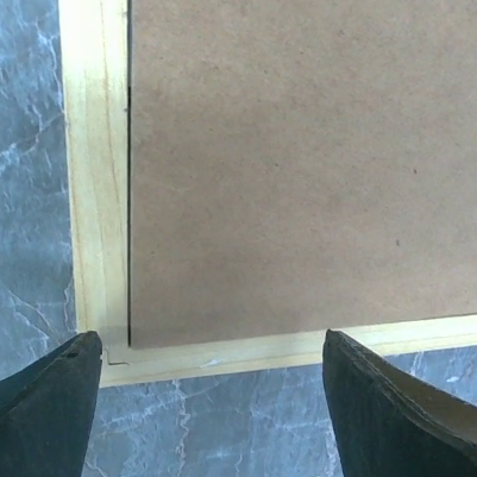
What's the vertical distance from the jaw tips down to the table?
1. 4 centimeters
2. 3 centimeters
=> 2
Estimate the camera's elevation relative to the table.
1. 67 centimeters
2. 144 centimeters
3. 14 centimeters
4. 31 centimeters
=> 3
